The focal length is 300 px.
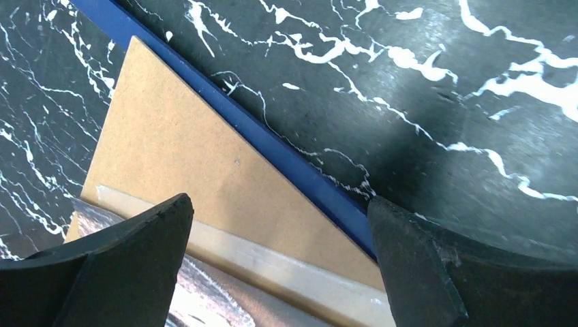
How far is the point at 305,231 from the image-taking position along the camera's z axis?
0.183m

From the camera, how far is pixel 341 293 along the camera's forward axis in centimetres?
18.2

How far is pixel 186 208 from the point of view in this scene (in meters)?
0.142

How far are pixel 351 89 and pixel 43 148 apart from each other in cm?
29.9

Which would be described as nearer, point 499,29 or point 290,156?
point 499,29

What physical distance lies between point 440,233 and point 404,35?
98 millimetres

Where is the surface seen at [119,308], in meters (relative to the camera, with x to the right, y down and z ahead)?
(-0.047, 0.041, 0.084)

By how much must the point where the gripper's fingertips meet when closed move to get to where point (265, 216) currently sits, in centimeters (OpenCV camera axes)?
(-0.9, 1.5, 4.2)

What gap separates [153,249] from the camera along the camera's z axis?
0.106 metres

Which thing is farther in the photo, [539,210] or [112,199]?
[112,199]

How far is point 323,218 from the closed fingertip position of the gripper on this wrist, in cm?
4.0

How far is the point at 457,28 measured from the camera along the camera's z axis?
133mm

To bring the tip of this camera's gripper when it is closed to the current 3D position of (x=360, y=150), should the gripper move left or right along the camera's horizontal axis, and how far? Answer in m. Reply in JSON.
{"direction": "right", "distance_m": 0.045}

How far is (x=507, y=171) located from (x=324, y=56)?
0.106 m

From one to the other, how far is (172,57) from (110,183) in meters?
0.114

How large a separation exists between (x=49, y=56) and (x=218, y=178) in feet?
0.646

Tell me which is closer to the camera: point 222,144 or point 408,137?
point 408,137

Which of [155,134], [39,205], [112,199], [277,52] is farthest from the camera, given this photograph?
[39,205]

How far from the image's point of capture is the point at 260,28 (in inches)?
6.72

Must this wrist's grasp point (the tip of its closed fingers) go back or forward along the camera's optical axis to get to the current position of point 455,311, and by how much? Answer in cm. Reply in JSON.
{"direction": "back", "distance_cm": 7.5}

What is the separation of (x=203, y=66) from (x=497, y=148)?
6.77 inches

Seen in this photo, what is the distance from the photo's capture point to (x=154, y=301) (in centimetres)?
10.7

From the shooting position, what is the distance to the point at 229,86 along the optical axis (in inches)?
7.36

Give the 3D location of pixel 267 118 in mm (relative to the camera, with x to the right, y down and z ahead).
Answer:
(-10, -29, 181)

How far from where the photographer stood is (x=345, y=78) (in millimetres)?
158

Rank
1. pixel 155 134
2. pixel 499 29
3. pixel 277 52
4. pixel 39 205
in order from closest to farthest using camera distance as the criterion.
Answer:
pixel 499 29
pixel 277 52
pixel 155 134
pixel 39 205

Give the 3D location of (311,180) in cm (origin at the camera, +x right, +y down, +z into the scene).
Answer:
(1.7, 0.8, 17.4)
